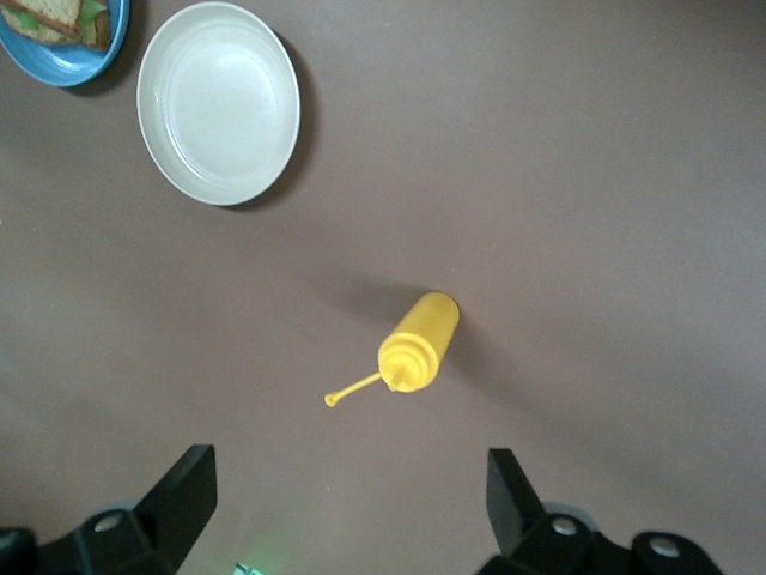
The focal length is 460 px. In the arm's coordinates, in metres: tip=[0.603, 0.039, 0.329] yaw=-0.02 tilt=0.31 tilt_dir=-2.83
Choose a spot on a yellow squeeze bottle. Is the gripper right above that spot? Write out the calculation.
Yellow squeeze bottle: at (418, 342)
Spot straight below the gripper: (466, 281)
Error right in the image ~ -0.019 m
Error up in the image ~ -0.021 m
Image right, in the arm's axes = (cos(yaw), sin(yaw)) = (cos(-0.02), sin(-0.02)) = (1.000, -0.020)
Image up, in the arm's axes = (-sin(yaw), cos(yaw)) = (0.020, 1.000)
Move = error right * image right + error up * image up = -0.019 * (1.000, -0.020) + (-0.021) * (0.020, 1.000) = (-0.019, -0.021) m
New position = tip + move = (0.603, 0.039) + (-0.019, -0.021) = (0.584, 0.018) m
Length of the move = sqrt((-0.019)**2 + (-0.021)**2) = 0.028 m
Lined up (within 0.02 m)? 0.028 >= 0.02, so no
